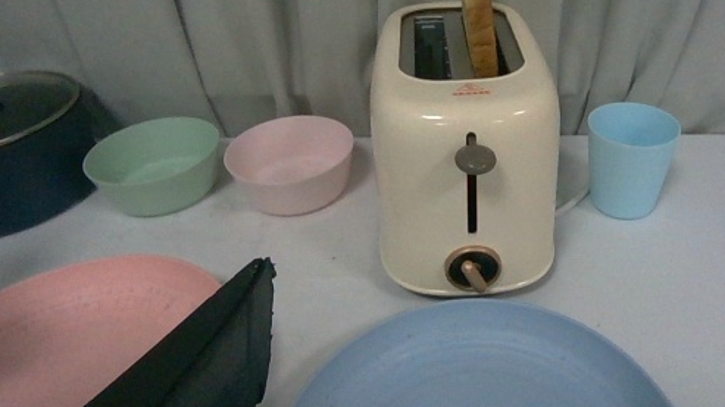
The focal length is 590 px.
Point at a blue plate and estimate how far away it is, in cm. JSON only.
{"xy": [462, 387], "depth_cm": 35.7}
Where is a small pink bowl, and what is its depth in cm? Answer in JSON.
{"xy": [288, 160], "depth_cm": 57.4}
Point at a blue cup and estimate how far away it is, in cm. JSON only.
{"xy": [641, 134], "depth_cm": 50.3}
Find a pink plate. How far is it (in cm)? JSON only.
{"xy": [56, 335], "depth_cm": 39.6}
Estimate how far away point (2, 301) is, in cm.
39.8
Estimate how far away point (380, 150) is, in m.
0.38
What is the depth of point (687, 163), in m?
0.57
